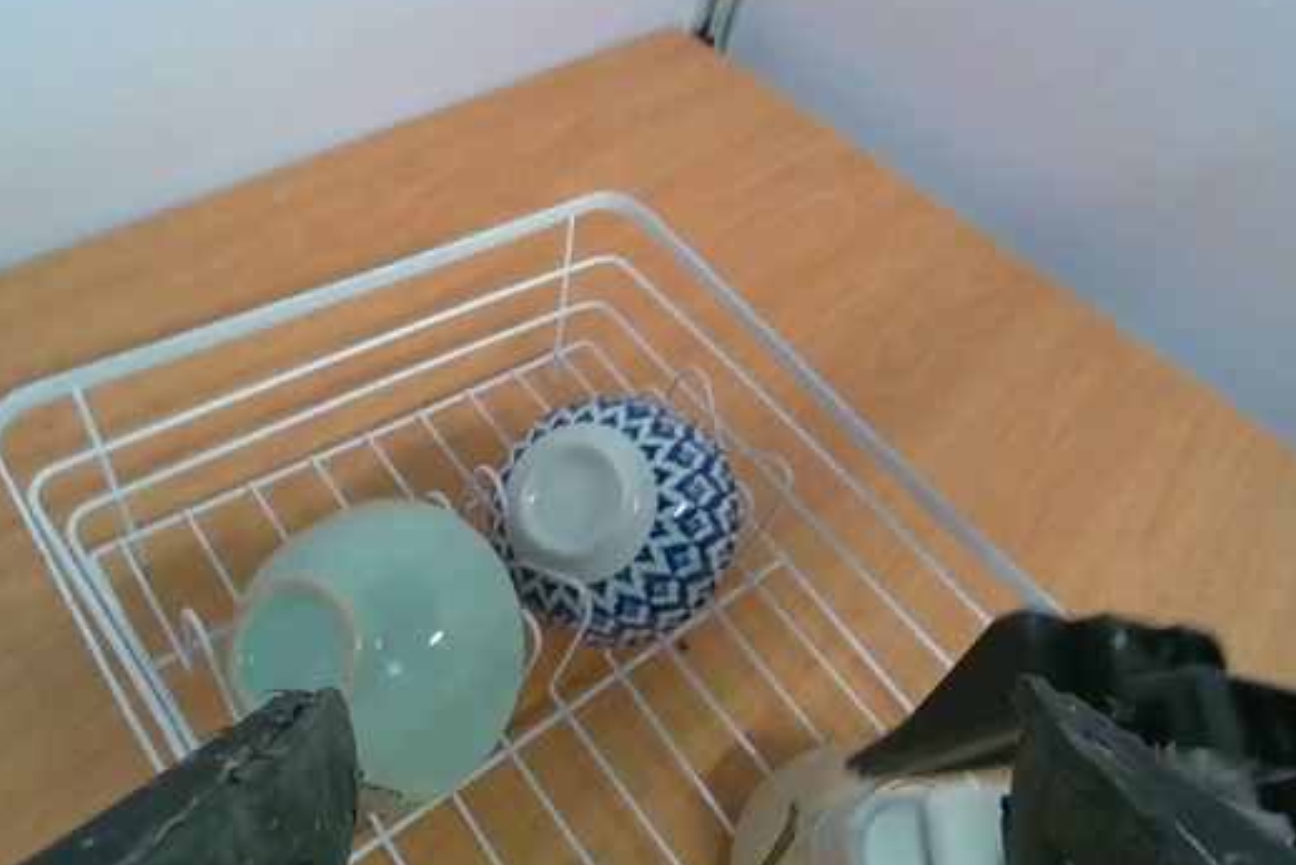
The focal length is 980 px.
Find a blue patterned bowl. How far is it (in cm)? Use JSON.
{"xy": [620, 517], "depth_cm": 40.2}
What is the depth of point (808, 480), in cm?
56.9
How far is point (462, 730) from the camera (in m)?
0.353
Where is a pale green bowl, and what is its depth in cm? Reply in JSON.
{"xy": [374, 648], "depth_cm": 33.3}
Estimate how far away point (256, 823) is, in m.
0.075
